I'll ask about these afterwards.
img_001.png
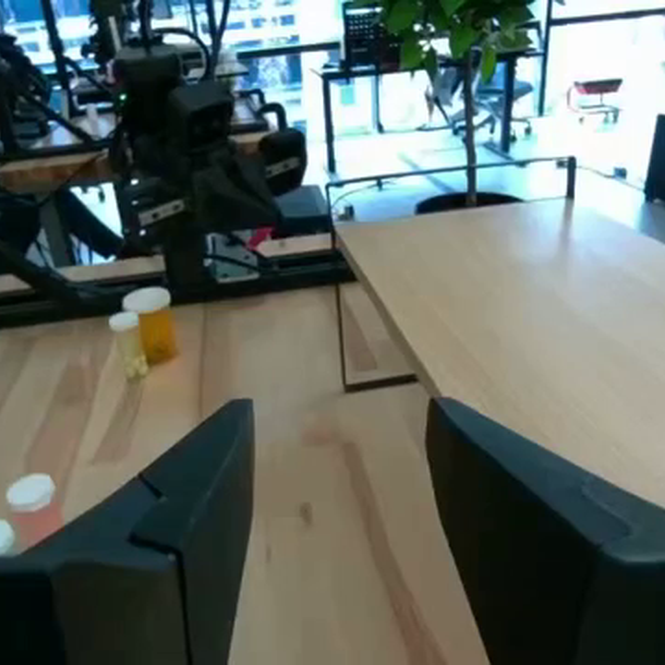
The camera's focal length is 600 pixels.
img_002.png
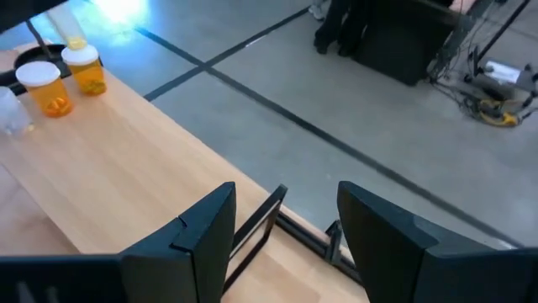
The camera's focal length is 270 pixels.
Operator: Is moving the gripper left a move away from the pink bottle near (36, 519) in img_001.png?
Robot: No.
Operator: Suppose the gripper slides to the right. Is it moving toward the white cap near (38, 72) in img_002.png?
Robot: No.
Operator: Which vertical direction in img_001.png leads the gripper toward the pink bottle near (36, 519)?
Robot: down
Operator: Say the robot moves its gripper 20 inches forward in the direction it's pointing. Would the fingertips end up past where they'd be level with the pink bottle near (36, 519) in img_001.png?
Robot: Yes.
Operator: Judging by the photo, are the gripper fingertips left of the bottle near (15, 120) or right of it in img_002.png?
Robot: right
